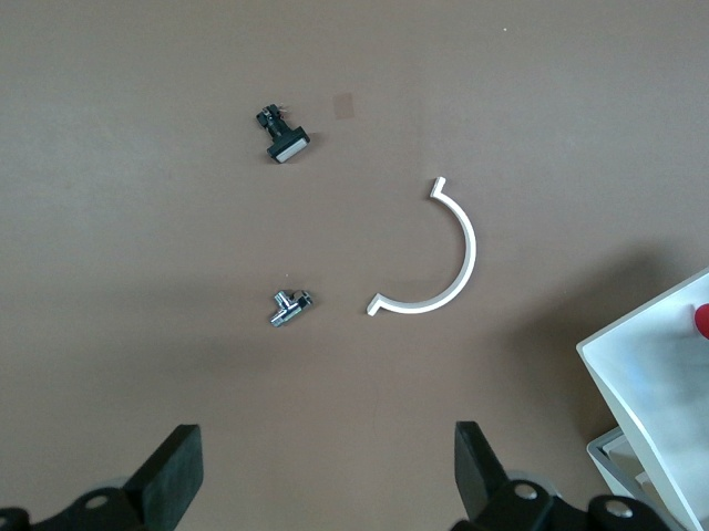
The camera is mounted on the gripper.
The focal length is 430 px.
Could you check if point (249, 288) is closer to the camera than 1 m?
yes

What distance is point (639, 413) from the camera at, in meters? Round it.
approx. 0.42 m

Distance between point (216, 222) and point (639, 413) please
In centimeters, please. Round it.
approx. 52 cm

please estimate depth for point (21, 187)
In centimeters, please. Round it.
approx. 54 cm

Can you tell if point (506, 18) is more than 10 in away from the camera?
yes

